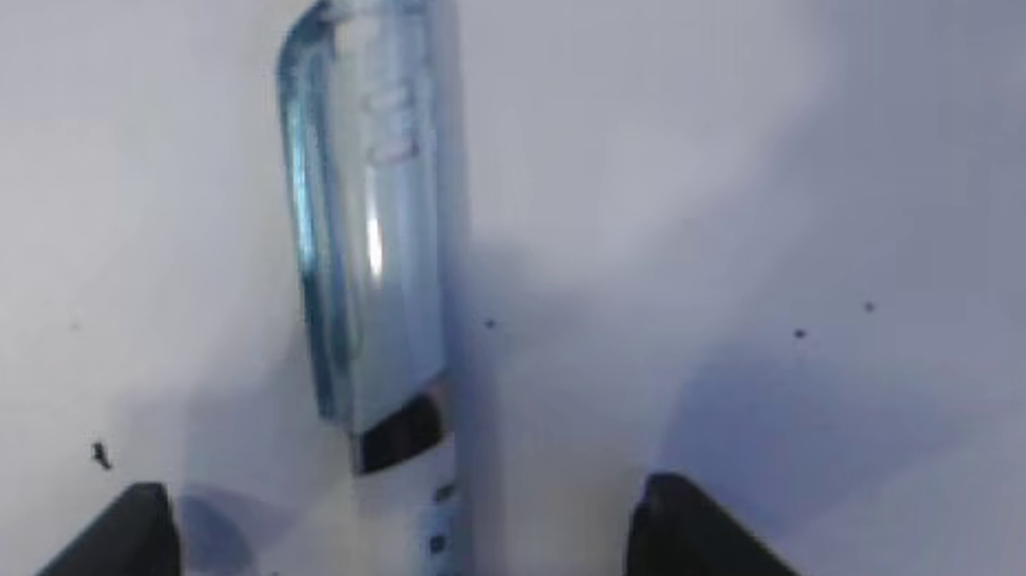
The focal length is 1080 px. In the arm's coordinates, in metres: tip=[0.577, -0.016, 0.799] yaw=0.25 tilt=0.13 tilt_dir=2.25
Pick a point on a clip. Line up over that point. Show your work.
Clip: pixel (316, 281)
Going straight down, the gripper lands at: (396, 510)
Gap right in the picture: about -0.009 m
Gap up in the picture: about 0.026 m
Picture right, in the arm's axes = (cos(yaw), sin(yaw)) = (cos(0.25), sin(0.25)) = (0.969, 0.247)
Picture up, in the arm's axes = (-sin(yaw), cos(yaw)) = (-0.247, 0.969)
Move = gap right * picture right + gap up * picture up = -0.009 * (0.969, 0.247) + 0.026 * (-0.247, 0.969) = (-0.015, 0.023) m
Goal = tip + move = (0.577, -0.016) + (-0.015, 0.023) = (0.562, 0.007) m
Distance to move = sqrt((-0.015)^2 + 0.023^2) = 0.027 m
Already lined up (within 0.02 m)? 0.027 >= 0.02, so no
